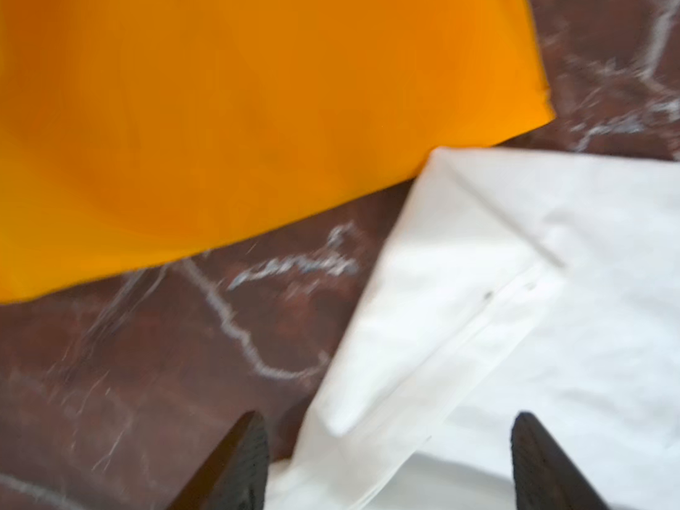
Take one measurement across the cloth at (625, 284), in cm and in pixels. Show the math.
True span ≈ 13.5 cm
Opposite edges: (625, 160), (625, 509)
Span in the image = 509 − 160 = 349 px
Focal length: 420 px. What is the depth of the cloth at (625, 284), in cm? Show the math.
Distance from the camera = focal length × true span / span in the image = 420 × 13.5 / 349 = 16.2 cm
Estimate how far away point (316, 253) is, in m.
0.174
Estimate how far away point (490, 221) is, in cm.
16.4
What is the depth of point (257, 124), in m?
0.136
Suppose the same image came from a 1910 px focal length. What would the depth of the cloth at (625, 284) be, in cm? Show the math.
Distance from the camera = focal length × true span / span in the image = 1910 × 13.5 / 349 = 73.9 cm
